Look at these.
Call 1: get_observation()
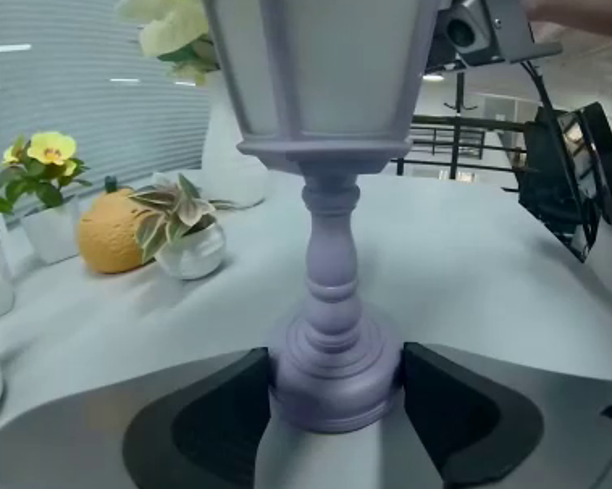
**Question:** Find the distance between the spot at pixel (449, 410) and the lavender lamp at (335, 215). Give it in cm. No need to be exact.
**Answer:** 7 cm.

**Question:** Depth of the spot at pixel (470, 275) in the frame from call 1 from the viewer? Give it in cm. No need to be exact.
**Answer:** 18 cm.

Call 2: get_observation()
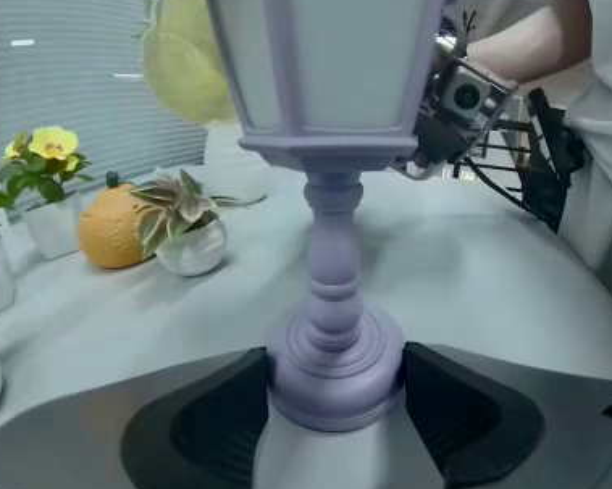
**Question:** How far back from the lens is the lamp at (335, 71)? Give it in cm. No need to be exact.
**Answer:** 4 cm.

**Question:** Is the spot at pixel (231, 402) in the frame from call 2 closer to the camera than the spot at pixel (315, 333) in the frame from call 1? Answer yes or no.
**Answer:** Yes.

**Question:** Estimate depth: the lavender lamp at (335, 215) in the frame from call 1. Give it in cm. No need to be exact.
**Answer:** 7 cm.

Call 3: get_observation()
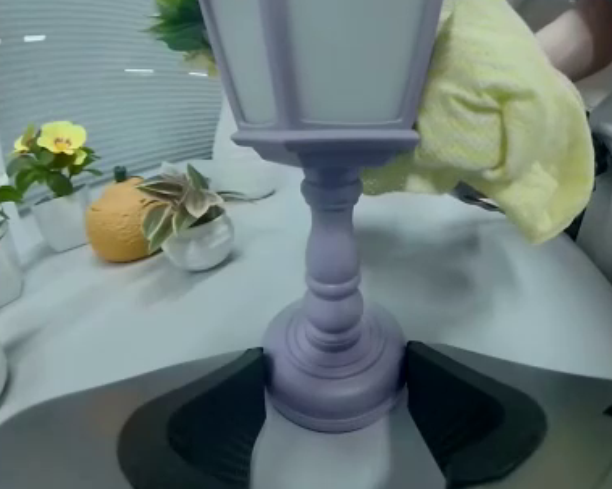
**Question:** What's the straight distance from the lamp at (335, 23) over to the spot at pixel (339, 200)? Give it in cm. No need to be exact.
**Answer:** 4 cm.

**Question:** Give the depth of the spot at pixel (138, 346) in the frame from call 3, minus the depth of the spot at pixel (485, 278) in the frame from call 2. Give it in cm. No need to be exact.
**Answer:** -4 cm.

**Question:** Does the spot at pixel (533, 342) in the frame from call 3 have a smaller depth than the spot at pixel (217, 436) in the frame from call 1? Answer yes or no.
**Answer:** No.

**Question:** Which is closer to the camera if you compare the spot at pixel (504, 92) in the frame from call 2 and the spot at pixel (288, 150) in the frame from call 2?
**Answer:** The spot at pixel (288, 150) in the frame from call 2.

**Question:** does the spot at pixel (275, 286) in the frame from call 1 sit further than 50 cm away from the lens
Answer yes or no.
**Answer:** No.

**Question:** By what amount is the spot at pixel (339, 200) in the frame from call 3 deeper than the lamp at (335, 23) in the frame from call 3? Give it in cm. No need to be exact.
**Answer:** 3 cm.

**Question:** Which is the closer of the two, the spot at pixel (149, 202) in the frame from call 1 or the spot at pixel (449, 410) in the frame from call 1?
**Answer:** The spot at pixel (449, 410) in the frame from call 1.

